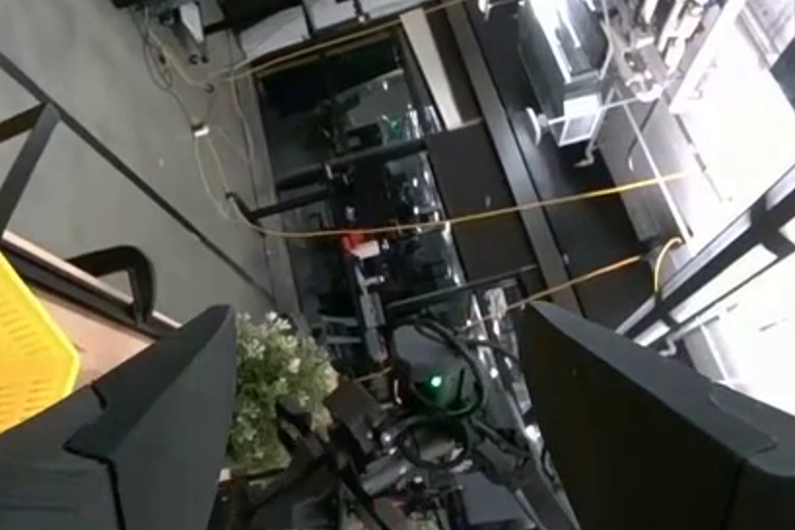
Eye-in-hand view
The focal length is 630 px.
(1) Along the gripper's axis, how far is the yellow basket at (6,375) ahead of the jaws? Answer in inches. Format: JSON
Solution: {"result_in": 9.6}
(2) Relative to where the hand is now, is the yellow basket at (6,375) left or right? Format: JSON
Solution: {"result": "left"}
